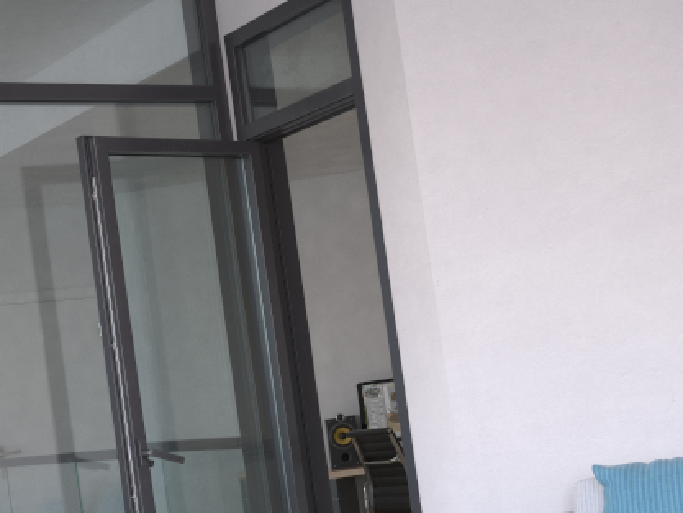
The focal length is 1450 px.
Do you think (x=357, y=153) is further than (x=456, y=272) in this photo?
Yes

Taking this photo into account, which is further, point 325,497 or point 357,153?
point 357,153

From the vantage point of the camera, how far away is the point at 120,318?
203 inches

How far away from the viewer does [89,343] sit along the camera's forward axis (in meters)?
5.46

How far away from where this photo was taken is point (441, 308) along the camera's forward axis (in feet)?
15.8

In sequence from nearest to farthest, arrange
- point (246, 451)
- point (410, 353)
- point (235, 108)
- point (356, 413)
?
point (410, 353) < point (246, 451) < point (235, 108) < point (356, 413)

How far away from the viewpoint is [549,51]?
188 inches

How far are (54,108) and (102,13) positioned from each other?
44cm

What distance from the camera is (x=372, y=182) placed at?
5.08 m

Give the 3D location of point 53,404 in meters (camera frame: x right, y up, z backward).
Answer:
(-1.03, -0.53, -5.35)

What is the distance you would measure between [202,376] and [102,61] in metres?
1.26

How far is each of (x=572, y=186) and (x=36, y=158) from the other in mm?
1996

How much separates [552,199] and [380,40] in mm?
815

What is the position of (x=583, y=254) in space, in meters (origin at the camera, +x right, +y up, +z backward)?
(0.79, 0.01, -4.72)

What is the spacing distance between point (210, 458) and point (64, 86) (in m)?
1.47

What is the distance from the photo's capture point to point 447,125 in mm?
4846

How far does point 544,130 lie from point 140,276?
156 cm

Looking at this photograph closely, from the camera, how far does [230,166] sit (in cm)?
567

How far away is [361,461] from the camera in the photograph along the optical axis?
356 inches

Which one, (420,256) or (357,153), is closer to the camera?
(420,256)

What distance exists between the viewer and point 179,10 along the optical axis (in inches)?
231

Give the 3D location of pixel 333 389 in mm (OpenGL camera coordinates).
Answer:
(-52, -894, -9818)

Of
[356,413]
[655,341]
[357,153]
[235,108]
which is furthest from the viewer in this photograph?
[356,413]
